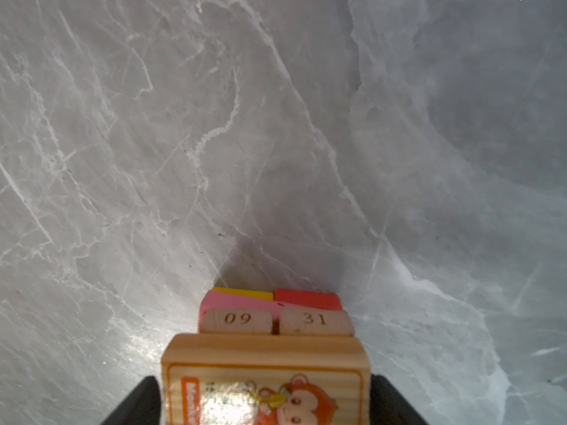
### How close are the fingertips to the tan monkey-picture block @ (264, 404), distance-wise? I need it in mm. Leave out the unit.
10

